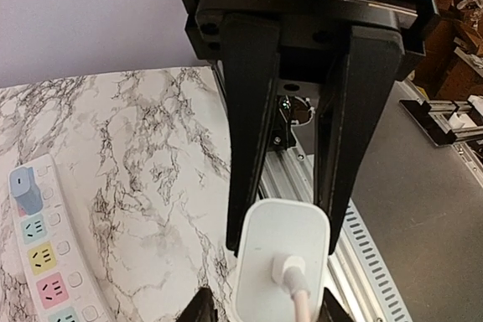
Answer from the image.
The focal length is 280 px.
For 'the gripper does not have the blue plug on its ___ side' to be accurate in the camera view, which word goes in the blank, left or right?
right
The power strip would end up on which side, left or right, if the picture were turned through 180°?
right
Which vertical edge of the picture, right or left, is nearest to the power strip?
left
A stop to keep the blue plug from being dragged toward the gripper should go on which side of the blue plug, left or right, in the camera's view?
right
